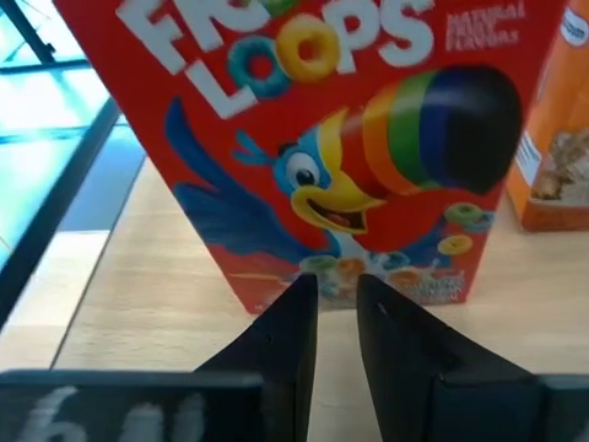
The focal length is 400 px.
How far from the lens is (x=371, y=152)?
0.229 feet

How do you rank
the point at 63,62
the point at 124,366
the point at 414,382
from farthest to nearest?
the point at 63,62
the point at 124,366
the point at 414,382

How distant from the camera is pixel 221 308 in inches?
5.47

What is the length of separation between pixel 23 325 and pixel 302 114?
0.367 metres

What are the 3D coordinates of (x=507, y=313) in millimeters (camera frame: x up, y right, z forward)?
(-29, 66, 120)

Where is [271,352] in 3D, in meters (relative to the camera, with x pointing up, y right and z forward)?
(-0.021, -0.004, 0.064)

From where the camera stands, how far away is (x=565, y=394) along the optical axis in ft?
0.112

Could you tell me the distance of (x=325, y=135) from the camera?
0.067m

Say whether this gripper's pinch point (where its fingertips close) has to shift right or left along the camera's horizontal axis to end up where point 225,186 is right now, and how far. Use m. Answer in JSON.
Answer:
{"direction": "left", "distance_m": 0.027}

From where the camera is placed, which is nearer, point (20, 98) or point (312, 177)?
point (312, 177)

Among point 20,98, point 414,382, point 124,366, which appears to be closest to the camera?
point 414,382

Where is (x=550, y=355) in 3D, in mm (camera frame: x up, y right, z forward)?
(-38, 73, 111)

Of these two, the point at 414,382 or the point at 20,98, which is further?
the point at 20,98

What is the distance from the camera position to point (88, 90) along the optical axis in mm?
2346

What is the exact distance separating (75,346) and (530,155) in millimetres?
164

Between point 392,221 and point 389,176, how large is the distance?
1.5 cm

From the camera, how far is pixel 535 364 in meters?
0.110

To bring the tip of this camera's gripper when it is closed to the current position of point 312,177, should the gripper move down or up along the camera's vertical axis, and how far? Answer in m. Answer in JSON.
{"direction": "up", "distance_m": 0.028}

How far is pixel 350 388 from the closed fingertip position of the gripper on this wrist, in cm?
3.0

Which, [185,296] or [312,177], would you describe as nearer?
[312,177]

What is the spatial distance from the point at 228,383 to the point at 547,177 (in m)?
0.117

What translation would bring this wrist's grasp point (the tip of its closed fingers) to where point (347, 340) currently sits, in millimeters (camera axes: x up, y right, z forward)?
(-17, 4, 14)

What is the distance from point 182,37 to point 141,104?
1.5 centimetres

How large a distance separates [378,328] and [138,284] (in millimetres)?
103

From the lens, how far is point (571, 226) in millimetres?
130

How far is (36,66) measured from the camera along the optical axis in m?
2.632

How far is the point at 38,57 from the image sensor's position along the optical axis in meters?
2.649
